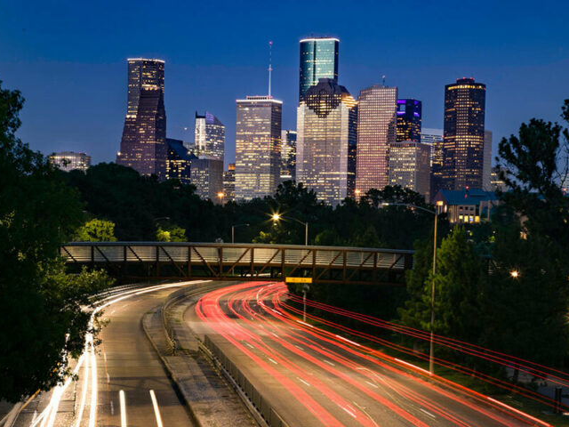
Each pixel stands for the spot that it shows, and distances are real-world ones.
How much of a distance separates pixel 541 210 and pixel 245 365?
2923 centimetres

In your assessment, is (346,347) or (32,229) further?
(346,347)

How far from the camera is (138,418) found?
104 ft

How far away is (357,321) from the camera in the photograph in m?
72.7

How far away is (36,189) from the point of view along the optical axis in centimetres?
2236

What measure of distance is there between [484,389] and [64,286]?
24.5 metres

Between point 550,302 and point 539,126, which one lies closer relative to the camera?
point 550,302

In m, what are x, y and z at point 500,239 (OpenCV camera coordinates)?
(13.69, 1.67, 43.87)

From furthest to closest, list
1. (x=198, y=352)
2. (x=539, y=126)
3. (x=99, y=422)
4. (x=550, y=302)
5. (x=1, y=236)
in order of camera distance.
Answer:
(x=539, y=126)
(x=198, y=352)
(x=550, y=302)
(x=99, y=422)
(x=1, y=236)

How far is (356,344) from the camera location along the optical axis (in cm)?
5755

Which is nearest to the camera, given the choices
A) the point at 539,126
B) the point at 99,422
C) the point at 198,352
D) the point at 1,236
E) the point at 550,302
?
the point at 1,236

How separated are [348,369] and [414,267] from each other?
13147 mm

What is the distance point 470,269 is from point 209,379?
1885cm

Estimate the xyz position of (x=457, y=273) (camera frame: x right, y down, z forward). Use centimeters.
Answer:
(1156, 402, 4612)

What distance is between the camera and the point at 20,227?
21183mm

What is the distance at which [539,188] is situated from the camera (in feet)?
203

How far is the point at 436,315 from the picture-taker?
46.0 m

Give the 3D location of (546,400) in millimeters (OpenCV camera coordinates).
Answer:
(14019, 10028, 37062)

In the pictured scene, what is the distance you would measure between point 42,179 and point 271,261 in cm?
3832

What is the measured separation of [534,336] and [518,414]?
23.8 ft

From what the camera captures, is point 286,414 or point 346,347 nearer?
point 286,414

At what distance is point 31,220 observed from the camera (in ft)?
71.4

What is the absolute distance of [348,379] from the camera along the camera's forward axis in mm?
40978
